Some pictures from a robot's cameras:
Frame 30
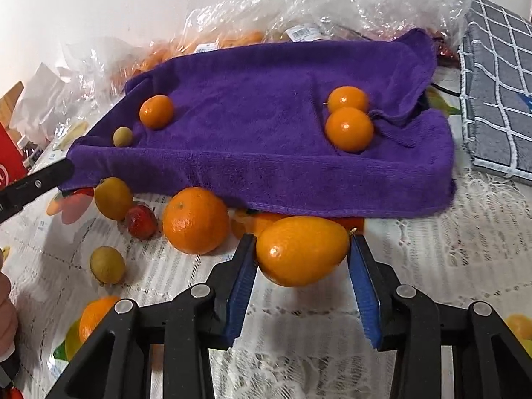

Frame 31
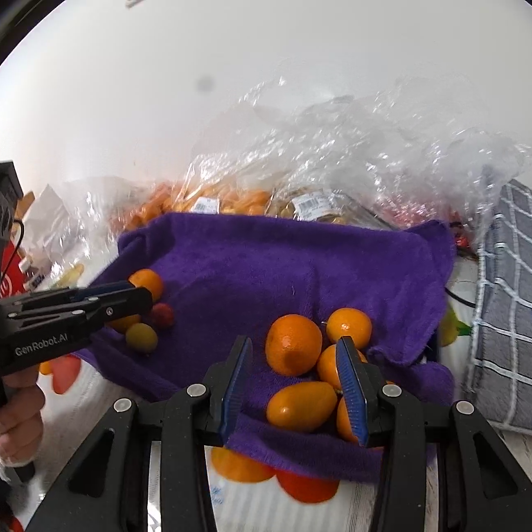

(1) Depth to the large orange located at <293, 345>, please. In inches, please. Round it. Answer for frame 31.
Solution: Around 6 in.
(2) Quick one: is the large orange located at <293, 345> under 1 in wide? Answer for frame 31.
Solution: No
